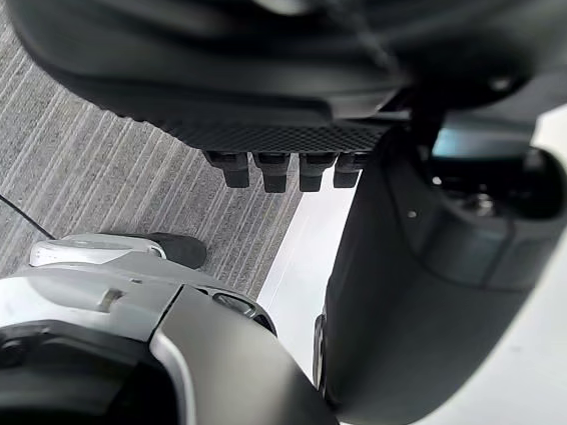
The surface at (346, 366) has a depth from the camera of 2.7 inches.
Out of the surface at (95, 273) and the grey floor @ (78, 168), the one further from the camera is the grey floor @ (78, 168).
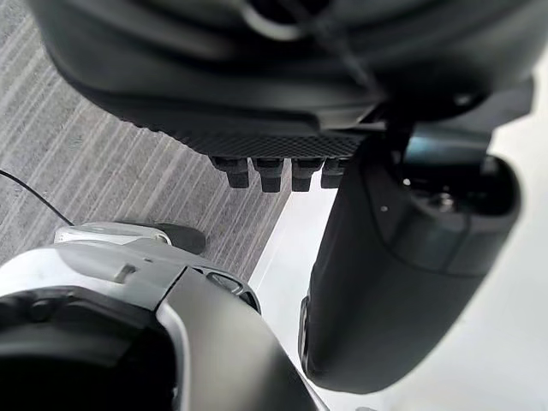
The grey striped floor @ (104, 163) has a depth from the camera of 21.5 inches.
Out of the surface at (98, 318) and the surface at (26, 113), the one further from the camera is the surface at (26, 113).
